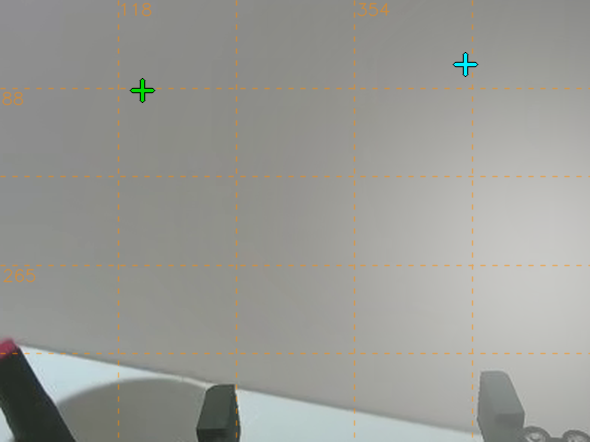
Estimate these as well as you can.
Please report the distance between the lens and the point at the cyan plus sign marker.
32.5 cm.
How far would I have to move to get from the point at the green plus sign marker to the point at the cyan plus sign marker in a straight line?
21.6 cm.
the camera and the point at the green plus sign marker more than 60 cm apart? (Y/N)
N.
